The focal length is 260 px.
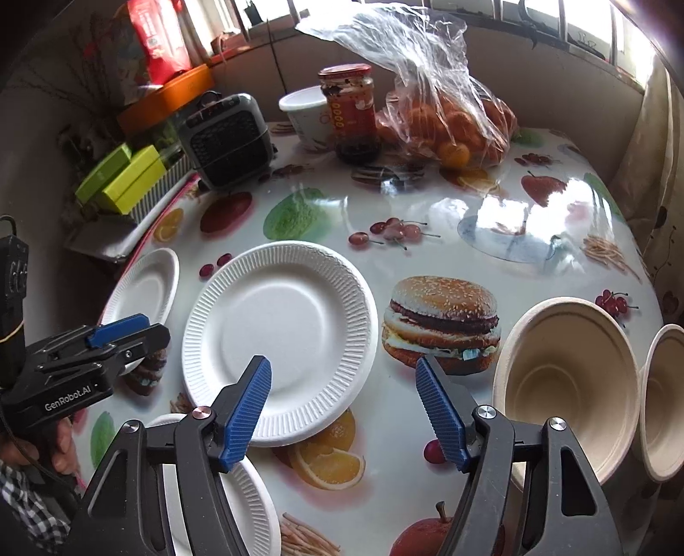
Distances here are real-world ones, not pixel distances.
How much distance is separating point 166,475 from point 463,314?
297mm

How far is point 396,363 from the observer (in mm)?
182

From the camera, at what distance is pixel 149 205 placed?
0.416 metres

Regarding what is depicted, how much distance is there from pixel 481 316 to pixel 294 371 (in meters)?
0.152

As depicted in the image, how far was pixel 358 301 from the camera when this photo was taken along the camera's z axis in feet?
0.646

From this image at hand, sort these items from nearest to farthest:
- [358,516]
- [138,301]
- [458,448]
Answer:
[458,448], [358,516], [138,301]

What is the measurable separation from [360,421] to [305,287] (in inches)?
4.73

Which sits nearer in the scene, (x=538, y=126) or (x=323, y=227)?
(x=323, y=227)

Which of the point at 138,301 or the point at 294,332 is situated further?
the point at 138,301

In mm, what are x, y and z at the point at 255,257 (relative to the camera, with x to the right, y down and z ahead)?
(-82, -31, 239)

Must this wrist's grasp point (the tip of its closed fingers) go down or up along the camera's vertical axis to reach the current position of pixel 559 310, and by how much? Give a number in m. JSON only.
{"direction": "up", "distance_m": 0.023}

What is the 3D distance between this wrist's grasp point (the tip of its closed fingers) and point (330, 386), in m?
0.055

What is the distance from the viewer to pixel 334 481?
0.144 meters

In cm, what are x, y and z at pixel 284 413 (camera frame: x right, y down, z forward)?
(-4.1, 8.8, 17.0)

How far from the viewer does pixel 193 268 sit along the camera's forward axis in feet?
0.923

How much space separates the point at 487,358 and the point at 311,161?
341mm

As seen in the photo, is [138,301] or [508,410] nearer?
[508,410]

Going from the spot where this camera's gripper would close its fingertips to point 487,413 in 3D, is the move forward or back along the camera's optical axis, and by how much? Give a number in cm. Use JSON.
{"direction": "back", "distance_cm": 6.0}

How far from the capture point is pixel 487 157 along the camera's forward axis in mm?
266

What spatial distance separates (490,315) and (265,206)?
0.280 metres

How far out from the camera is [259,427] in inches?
6.45

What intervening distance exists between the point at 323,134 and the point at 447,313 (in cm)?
31.0

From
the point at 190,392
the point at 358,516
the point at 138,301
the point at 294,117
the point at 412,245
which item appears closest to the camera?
the point at 358,516

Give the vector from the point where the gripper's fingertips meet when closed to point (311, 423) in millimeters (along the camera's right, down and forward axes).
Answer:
(-21, 50, 27)

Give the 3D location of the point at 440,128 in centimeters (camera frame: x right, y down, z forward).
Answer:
(12.1, -19.7, 26.1)

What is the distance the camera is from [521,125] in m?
0.349

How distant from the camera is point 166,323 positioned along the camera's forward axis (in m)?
0.245
